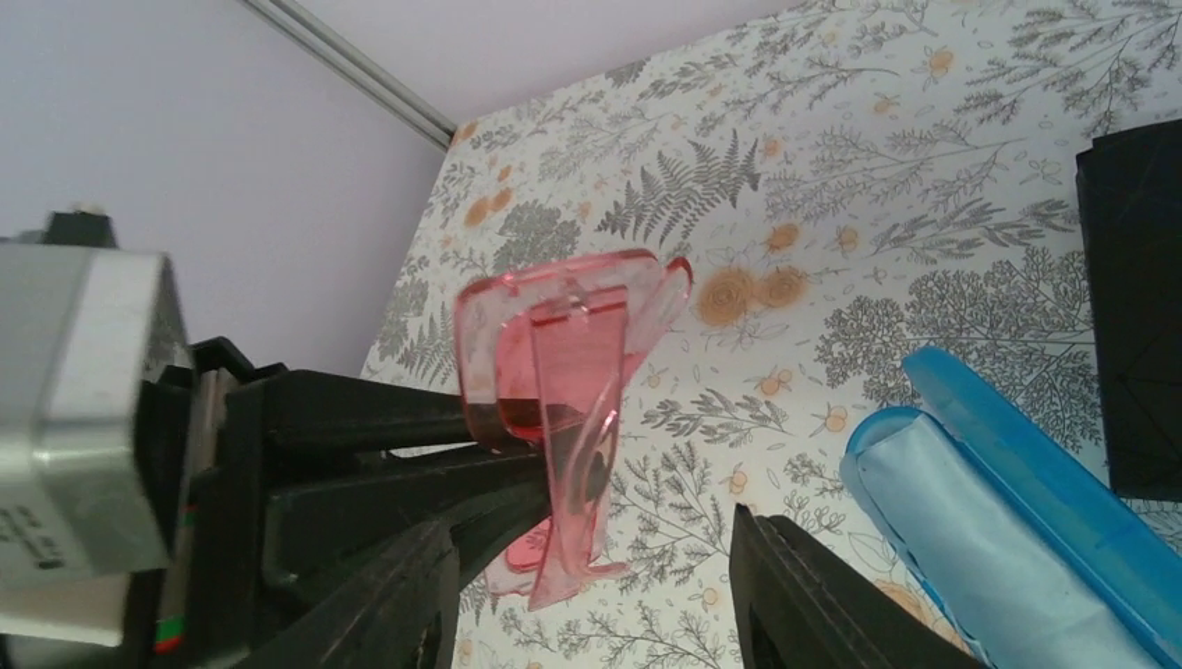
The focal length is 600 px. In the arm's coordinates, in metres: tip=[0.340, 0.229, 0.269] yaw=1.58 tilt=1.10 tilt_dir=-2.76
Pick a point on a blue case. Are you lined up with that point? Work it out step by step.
Blue case: at (1118, 556)
Spot straight below the gripper: (952, 644)
Error right in the picture ~ 0.068 m
Error up in the picture ~ 0.019 m
Picture right, in the arm's axes = (cos(yaw), sin(yaw)) = (cos(1.58), sin(1.58)) = (-0.009, 1.000)
Picture up, in the arm's axes = (-sin(yaw), cos(yaw)) = (-1.000, -0.009)
Move = error right * picture right + error up * picture up = 0.068 * (-0.009, 1.000) + 0.019 * (-1.000, -0.009) = (-0.020, 0.068) m
Goal = tip + move = (0.340, 0.229) + (-0.020, 0.068) = (0.320, 0.297) m
Length of the move = sqrt((-0.020)**2 + 0.068**2) = 0.071 m
Lined up (within 0.02 m)? 0.071 >= 0.02, so no
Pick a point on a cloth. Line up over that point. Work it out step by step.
Cloth: at (831, 152)
Spot straight below the gripper: (952, 644)
Error right in the picture ~ 0.009 m (as if seen from straight overhead; perspective puts the point's pixel left of the landing spot)
Error up in the picture ~ 0.302 m
Picture right, in the arm's axes = (cos(yaw), sin(yaw)) = (cos(1.58), sin(1.58)) = (-0.009, 1.000)
Picture up, in the arm's axes = (-sin(yaw), cos(yaw)) = (-1.000, -0.009)
Move = error right * picture right + error up * picture up = 0.009 * (-0.009, 1.000) + 0.302 * (-1.000, -0.009) = (-0.302, 0.006) m
Goal = tip + move = (0.340, 0.229) + (-0.302, 0.006) = (0.038, 0.235) m
Length of the move = sqrt((-0.302)**2 + 0.006**2) = 0.302 m
Lined up before moving (within 0.02 m)? 0.302 >= 0.02, so no
